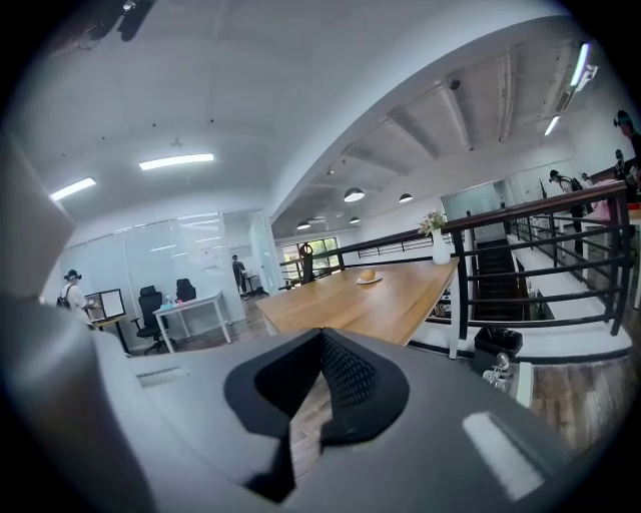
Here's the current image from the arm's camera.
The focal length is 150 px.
For this image, is pixel (250, 202) less than 30 ft away from the camera? True or false? Answer: true
For this image, is pixel (377, 295) less than 4 ft away from the camera? True or false? Answer: true
For this image, is pixel (420, 178) less than 11 ft away from the camera? True or false? Answer: false
